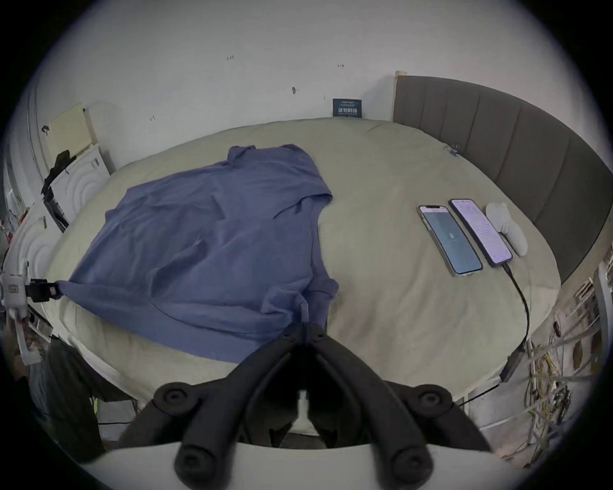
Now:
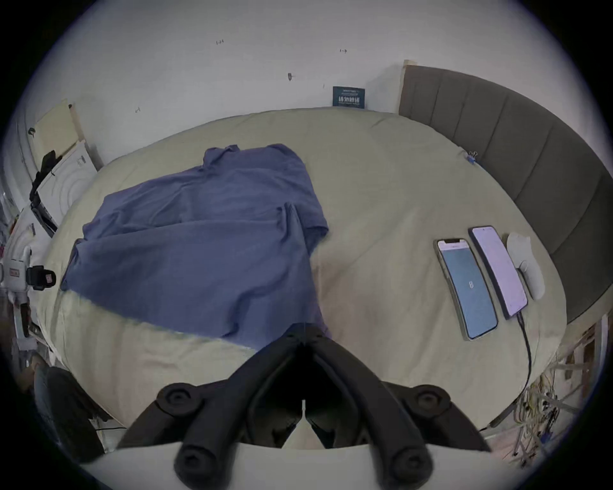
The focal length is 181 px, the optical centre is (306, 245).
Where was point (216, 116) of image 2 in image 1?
[227, 126]
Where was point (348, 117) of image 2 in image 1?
[347, 124]
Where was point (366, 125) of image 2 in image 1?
[362, 131]
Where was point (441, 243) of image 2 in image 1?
[422, 208]
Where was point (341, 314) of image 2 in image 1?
[345, 248]
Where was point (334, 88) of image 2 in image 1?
[334, 100]
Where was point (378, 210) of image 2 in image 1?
[371, 186]
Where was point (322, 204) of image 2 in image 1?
[327, 184]
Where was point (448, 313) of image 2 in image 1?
[433, 253]
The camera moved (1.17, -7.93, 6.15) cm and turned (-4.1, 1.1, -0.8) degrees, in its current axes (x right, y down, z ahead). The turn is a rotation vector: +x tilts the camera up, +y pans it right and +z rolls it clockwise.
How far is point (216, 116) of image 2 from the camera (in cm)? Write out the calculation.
Match in image 1: (227, 126)
Lens distortion: too large to triangulate
Depth by eye: about 75.8 cm
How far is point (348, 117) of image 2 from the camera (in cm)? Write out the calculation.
Match in image 1: (347, 124)
Lens distortion: too large to triangulate
Depth by eye: about 56.6 cm
